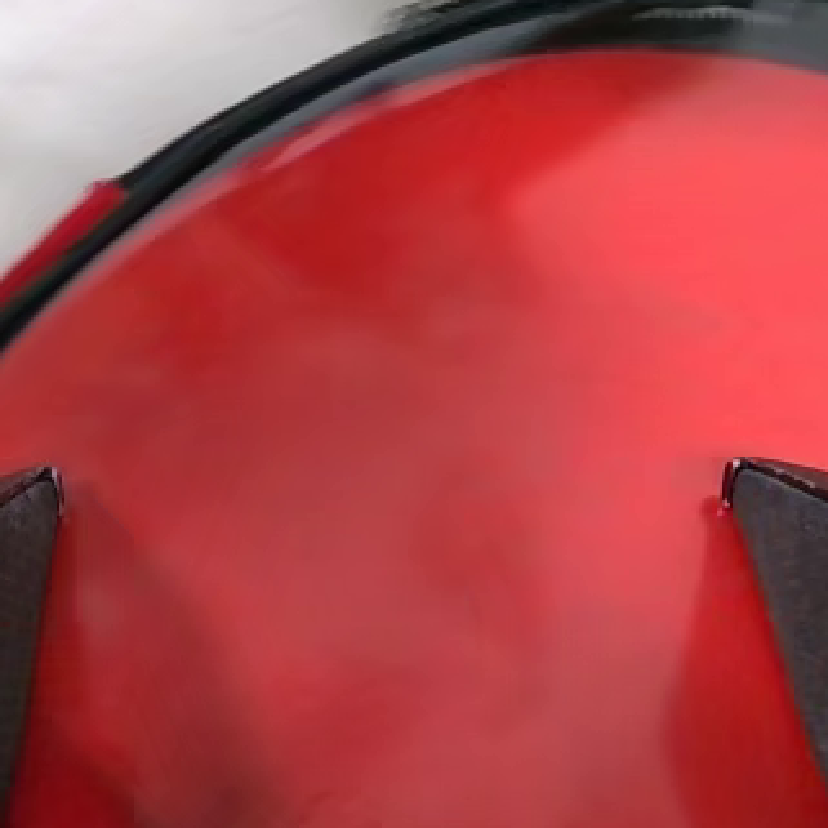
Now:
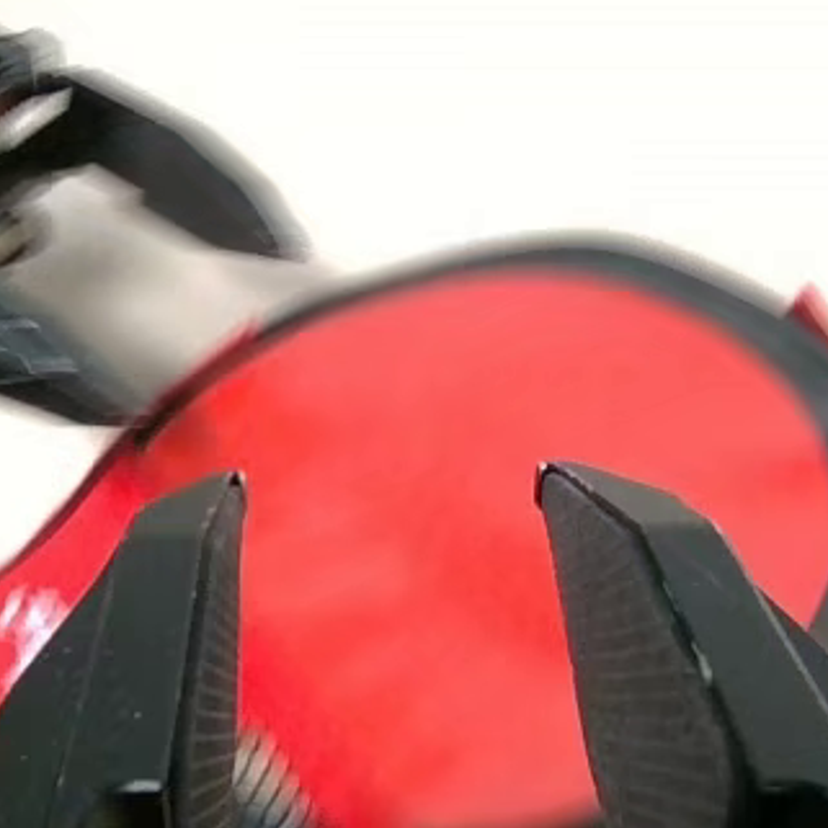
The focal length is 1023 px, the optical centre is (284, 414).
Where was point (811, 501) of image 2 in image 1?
out of view
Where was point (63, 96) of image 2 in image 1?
out of view
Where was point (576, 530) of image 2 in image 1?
on the gripper
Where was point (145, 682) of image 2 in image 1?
on the gripper
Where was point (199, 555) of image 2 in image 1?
on the gripper
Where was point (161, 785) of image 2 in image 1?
on the gripper
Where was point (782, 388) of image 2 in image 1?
out of view
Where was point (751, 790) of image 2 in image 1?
on the gripper
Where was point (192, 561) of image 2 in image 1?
on the gripper
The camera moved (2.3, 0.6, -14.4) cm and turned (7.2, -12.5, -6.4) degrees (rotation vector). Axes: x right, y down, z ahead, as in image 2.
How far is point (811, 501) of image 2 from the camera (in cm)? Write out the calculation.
Same point in image 1: out of view, so can't triangulate
Depth by eye ~ 21.0 cm
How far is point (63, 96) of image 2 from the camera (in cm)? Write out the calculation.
Same point in image 1: out of view, so can't triangulate
Depth by eye ~ 24.4 cm
